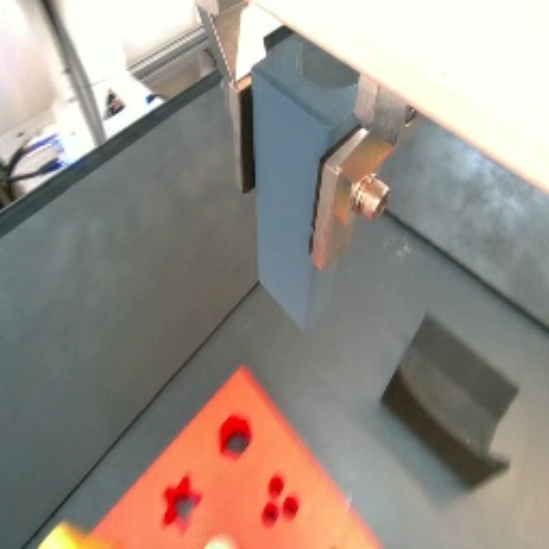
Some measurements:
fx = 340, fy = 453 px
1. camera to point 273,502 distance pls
approximately 32.3 centimeters
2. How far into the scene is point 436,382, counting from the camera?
approximately 42.6 centimeters
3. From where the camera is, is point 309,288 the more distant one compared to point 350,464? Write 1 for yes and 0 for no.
0
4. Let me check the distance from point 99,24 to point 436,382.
approximately 58.6 centimeters
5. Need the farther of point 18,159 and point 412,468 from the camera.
point 18,159
